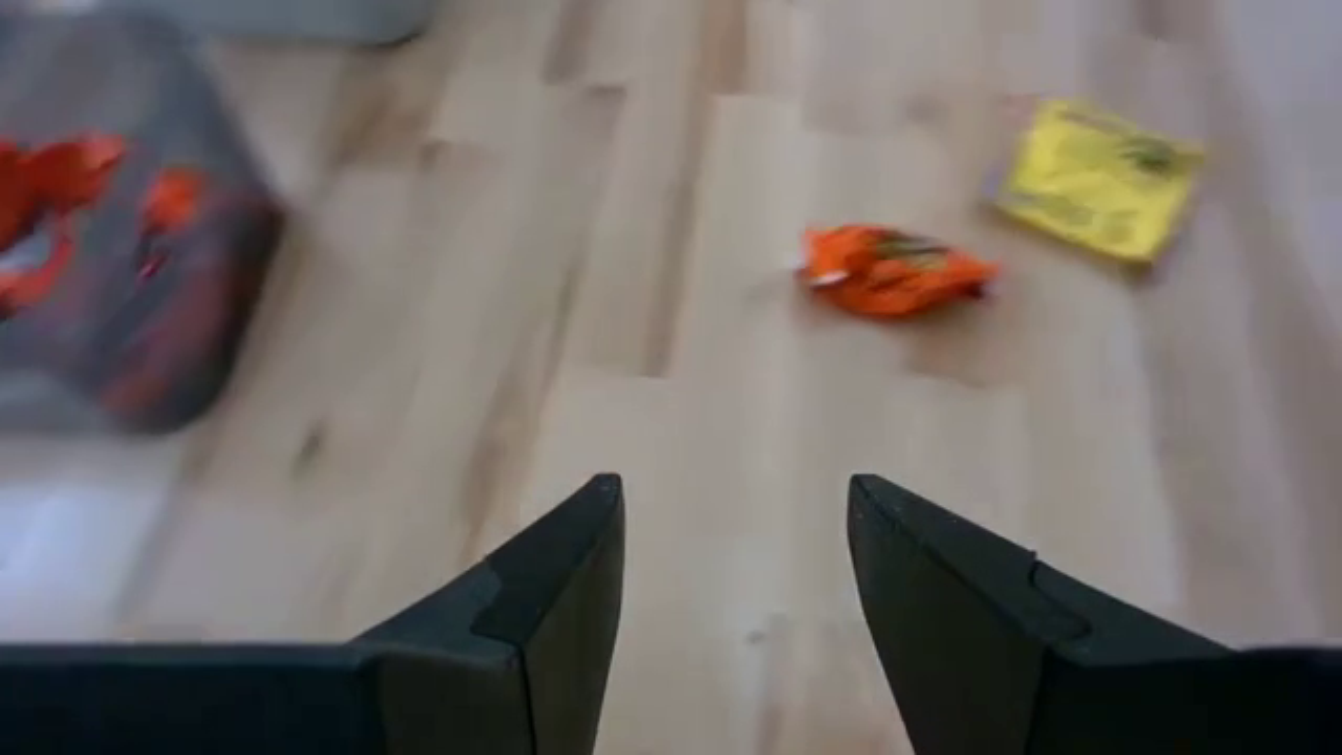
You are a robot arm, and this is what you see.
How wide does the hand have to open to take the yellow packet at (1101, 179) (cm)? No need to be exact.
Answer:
I'd put it at 7cm.
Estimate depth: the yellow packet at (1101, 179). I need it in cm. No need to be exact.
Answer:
Maybe 29cm.
